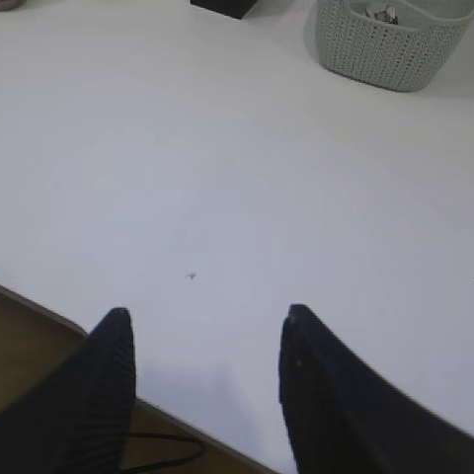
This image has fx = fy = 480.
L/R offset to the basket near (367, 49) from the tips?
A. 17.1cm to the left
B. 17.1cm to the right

B. 17.1cm to the right

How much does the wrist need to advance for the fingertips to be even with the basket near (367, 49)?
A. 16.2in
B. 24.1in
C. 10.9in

A. 16.2in

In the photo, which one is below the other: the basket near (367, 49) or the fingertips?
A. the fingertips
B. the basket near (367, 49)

A. the fingertips

